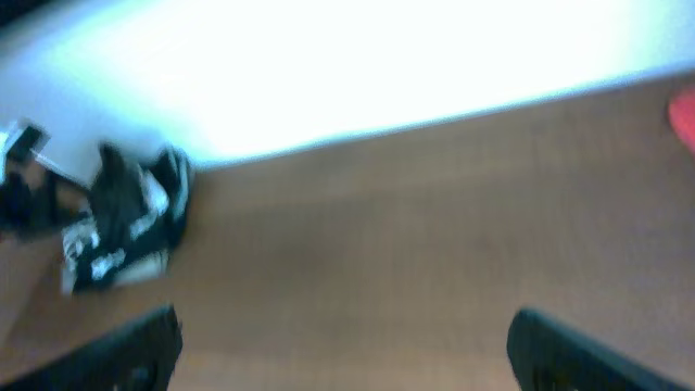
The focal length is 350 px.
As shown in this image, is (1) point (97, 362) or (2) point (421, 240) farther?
(2) point (421, 240)

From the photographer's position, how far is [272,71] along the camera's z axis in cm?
61.9

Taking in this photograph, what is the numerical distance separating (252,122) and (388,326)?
0.480 metres

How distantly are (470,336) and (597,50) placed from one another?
1.506 feet

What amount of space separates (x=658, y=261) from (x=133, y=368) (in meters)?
0.527

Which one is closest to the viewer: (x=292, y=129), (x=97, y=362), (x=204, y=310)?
(x=97, y=362)

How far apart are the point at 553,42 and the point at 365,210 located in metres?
0.384

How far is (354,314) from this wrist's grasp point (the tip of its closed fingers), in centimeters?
43.7

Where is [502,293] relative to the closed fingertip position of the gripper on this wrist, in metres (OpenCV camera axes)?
(0.202, 0.093, 0.354)

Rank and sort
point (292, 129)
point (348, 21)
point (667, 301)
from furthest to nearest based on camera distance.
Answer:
point (292, 129) > point (348, 21) > point (667, 301)

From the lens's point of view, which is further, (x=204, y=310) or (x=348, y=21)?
(x=204, y=310)

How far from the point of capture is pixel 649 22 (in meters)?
0.484

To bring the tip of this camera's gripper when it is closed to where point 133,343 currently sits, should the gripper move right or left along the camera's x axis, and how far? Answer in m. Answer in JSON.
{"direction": "left", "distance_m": 0.044}

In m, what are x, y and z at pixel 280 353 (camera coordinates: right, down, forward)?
(-0.094, 0.236, 0.519)

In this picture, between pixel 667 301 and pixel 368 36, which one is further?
pixel 368 36

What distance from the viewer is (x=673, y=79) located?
20.60 inches

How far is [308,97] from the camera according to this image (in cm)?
65.9

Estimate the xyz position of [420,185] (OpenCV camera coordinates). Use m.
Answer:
(0.128, -0.015, 0.592)

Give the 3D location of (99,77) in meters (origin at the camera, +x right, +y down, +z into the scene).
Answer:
(-0.474, -0.225, 0.675)

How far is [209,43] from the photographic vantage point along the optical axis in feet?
1.931

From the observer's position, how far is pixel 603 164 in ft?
1.612

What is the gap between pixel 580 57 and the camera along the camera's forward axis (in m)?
0.535

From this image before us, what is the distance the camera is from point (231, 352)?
550mm

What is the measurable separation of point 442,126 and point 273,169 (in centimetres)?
36.1

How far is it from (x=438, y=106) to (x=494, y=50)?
13.3cm

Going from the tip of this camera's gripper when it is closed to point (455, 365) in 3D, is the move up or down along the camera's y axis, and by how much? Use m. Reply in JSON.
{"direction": "down", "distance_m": 0.172}

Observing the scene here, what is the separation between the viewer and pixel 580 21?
492 millimetres
